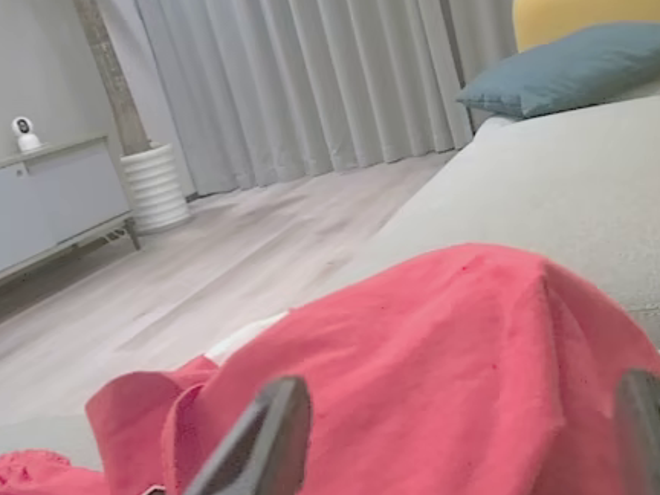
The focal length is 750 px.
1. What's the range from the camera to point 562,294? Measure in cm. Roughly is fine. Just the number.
24
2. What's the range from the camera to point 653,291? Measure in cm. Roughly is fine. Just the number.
59
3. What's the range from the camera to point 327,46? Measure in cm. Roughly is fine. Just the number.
399
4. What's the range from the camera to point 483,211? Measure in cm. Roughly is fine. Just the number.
88
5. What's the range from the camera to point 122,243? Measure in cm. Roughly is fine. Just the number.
365
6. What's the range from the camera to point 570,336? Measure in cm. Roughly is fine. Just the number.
23
